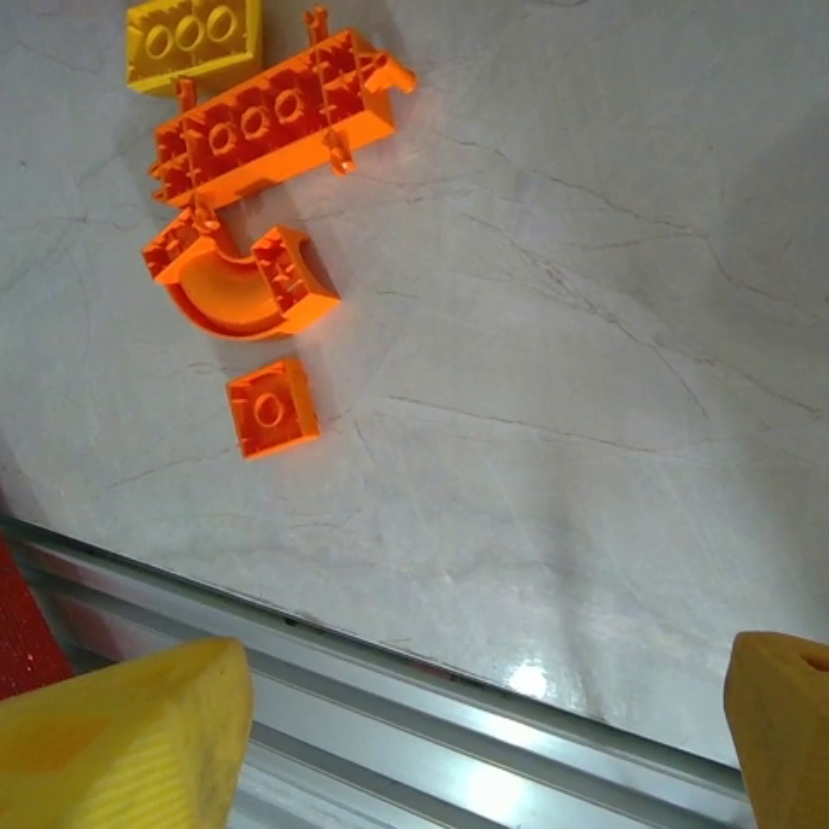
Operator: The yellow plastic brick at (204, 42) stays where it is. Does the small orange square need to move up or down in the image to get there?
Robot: up
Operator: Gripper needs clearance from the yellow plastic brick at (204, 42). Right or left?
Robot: right
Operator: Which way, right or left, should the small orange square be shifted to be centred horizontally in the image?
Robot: right
